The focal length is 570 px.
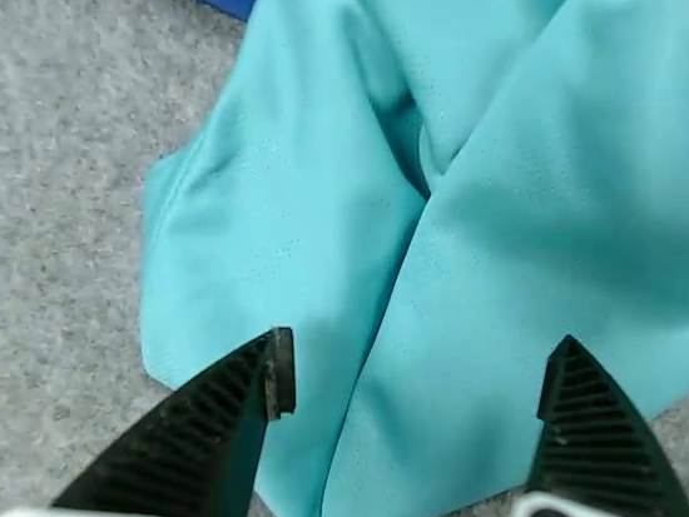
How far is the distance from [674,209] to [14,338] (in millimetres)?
161

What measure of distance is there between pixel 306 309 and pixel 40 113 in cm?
9.0

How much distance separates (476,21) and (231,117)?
0.058m

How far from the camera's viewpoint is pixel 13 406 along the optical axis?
0.149 m

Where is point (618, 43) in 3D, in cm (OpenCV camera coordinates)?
(5.0, -4.0, 10.7)

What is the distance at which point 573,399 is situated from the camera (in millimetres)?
103

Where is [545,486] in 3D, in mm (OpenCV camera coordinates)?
(29, 33, 85)

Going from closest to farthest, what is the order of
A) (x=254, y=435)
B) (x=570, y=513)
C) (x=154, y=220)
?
1. (x=570, y=513)
2. (x=254, y=435)
3. (x=154, y=220)

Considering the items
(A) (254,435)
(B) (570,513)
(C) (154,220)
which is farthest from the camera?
(C) (154,220)

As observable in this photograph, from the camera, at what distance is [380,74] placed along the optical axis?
12.8cm

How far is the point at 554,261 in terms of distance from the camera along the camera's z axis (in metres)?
0.133

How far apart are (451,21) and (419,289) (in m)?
0.060

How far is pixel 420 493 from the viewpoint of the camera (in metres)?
0.149

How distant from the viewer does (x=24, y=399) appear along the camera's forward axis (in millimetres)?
149

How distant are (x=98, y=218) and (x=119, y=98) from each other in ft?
0.110

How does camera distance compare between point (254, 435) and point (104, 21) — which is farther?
point (104, 21)

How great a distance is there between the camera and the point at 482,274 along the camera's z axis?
0.443 ft

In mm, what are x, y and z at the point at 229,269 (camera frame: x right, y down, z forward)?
(-27, 3, 135)

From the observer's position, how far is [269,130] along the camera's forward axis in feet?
0.428

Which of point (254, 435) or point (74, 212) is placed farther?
point (74, 212)

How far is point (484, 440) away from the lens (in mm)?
149

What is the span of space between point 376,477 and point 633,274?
0.258 feet
